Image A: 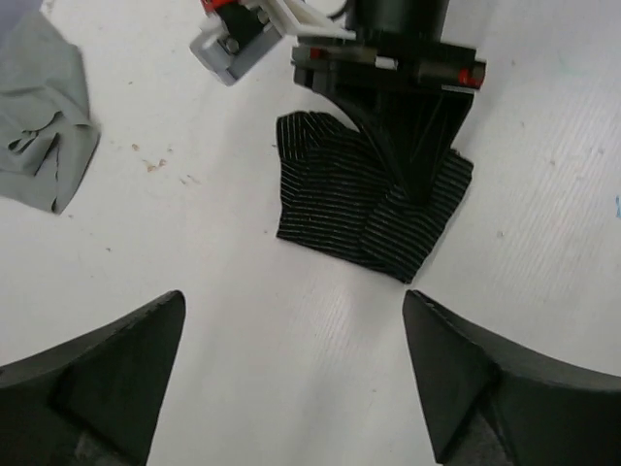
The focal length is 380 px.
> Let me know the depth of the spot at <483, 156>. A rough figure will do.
295 mm from the camera.
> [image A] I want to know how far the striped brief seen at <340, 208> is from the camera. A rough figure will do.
Maybe 312 mm.
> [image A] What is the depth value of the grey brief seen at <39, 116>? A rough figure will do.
That's 406 mm.
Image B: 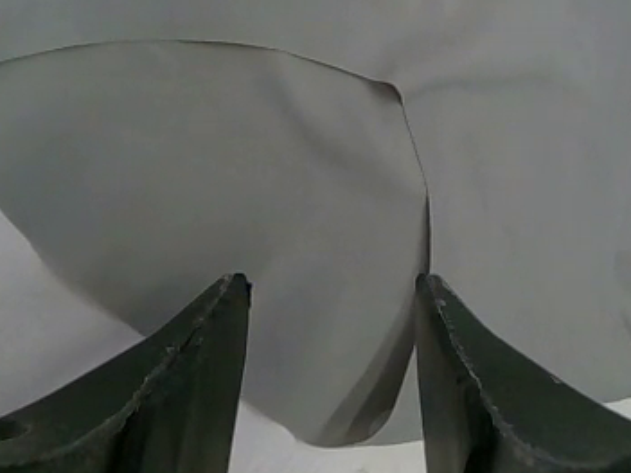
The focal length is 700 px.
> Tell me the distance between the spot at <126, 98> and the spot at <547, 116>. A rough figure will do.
Looks like 128 mm.
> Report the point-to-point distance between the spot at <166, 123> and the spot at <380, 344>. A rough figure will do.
~89 mm
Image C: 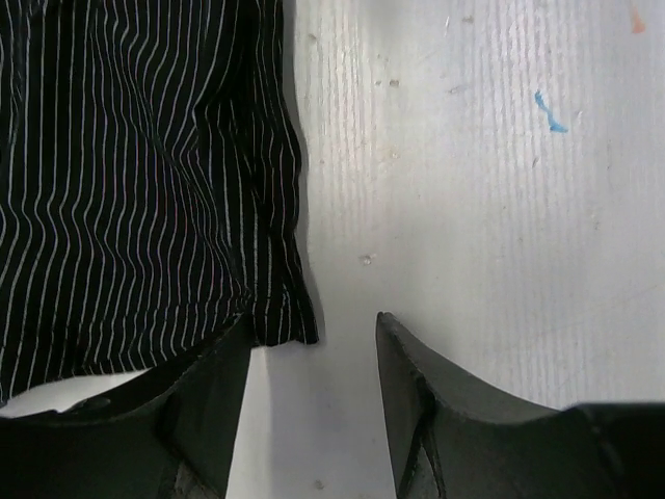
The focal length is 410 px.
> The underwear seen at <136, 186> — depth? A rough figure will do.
165 mm, roughly.
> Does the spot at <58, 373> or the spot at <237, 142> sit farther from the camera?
The spot at <58, 373> sits farther back.
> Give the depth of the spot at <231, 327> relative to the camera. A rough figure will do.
Around 122 mm.
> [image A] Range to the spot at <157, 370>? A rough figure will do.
I'd estimate 120 mm.
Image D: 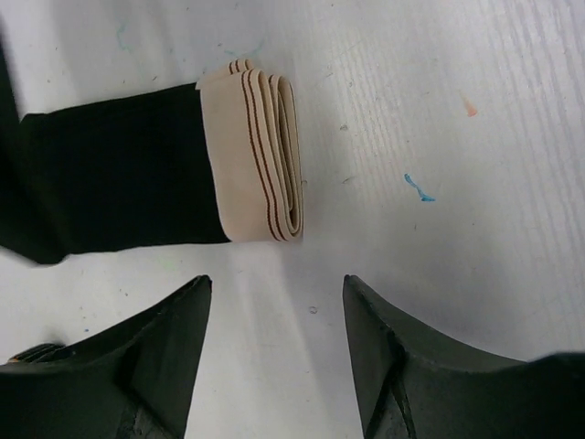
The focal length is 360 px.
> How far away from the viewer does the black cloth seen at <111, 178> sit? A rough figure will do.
Estimated at 213 mm.
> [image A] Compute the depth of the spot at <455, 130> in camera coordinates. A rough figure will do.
247 mm from the camera.
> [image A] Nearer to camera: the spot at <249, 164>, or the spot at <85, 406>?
Looks like the spot at <85, 406>.
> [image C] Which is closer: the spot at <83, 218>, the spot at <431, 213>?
The spot at <431, 213> is nearer.
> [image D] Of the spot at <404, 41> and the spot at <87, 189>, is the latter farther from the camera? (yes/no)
yes
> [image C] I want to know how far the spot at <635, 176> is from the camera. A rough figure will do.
Somewhere near 130 mm.
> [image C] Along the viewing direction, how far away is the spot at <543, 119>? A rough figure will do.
135 mm from the camera.
